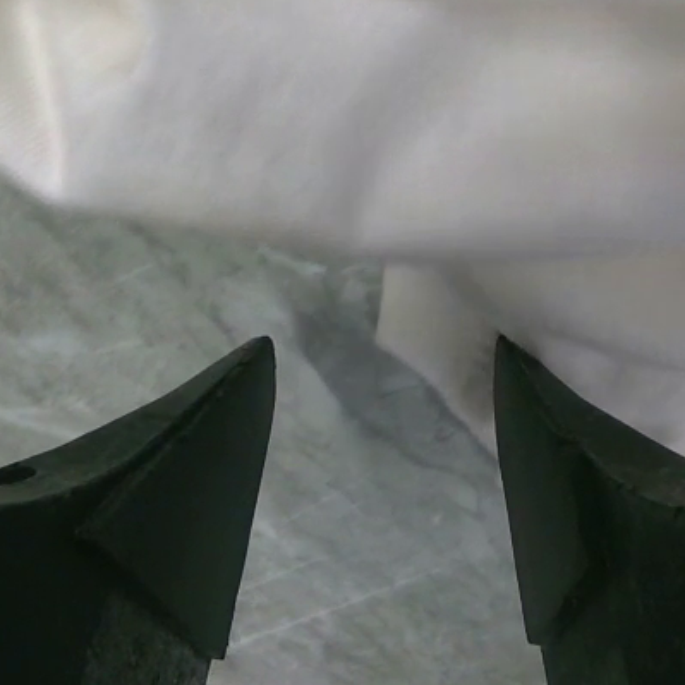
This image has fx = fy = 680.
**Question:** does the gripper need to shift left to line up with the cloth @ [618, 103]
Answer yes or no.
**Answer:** No

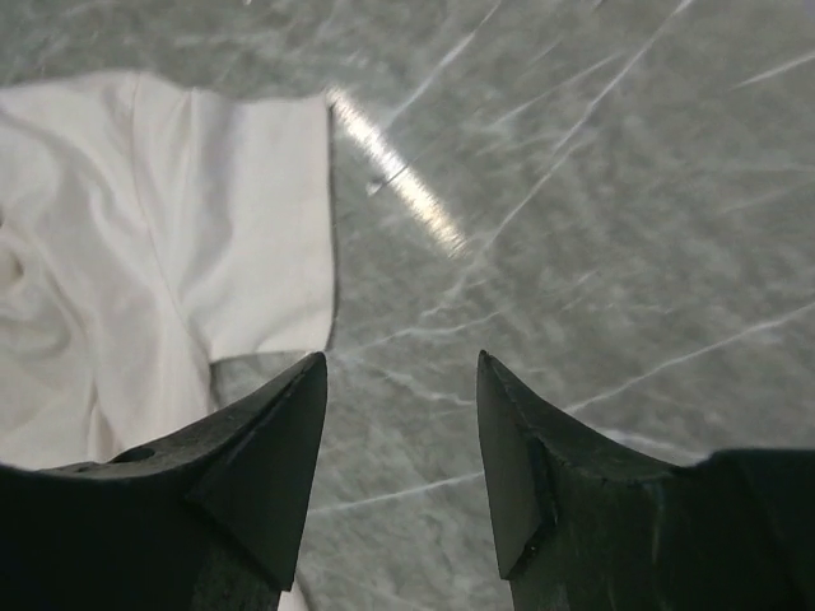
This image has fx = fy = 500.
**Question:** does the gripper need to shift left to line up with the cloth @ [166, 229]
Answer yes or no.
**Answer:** Yes

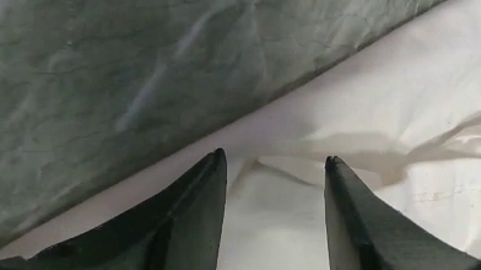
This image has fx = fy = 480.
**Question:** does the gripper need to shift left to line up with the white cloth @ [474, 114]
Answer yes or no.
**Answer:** No

